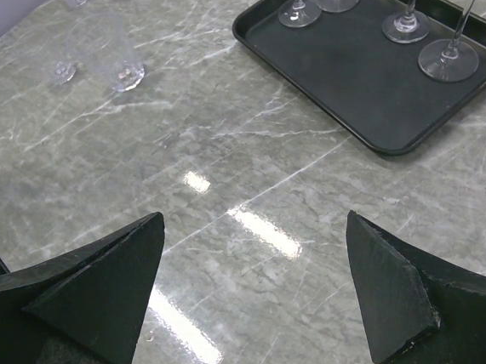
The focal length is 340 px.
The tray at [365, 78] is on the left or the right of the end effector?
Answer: Right
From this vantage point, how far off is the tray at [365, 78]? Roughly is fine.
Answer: ~0.45 metres
